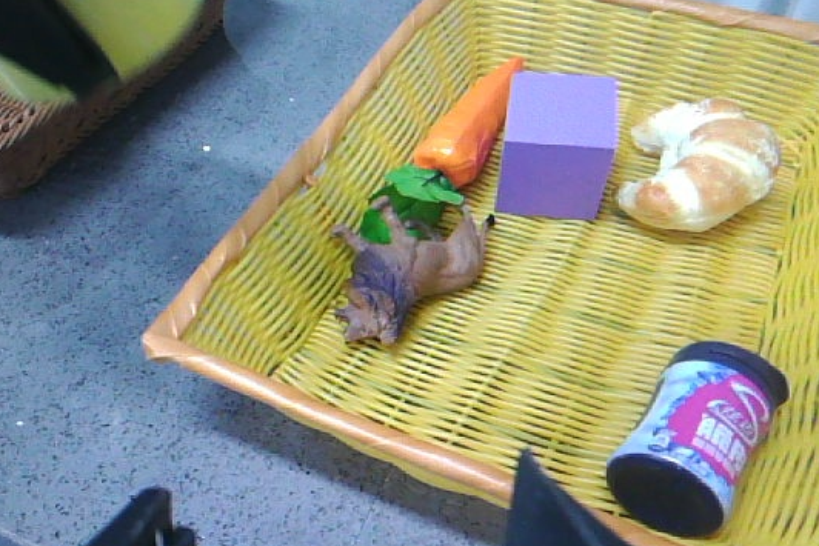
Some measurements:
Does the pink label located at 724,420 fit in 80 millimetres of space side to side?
yes
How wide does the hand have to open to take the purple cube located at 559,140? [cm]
approx. 6.0 centimetres
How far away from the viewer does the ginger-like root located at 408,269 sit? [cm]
approx. 39.3 centimetres
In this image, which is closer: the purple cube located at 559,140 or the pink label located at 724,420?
the pink label
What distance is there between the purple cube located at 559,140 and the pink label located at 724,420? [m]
approx. 0.181 metres
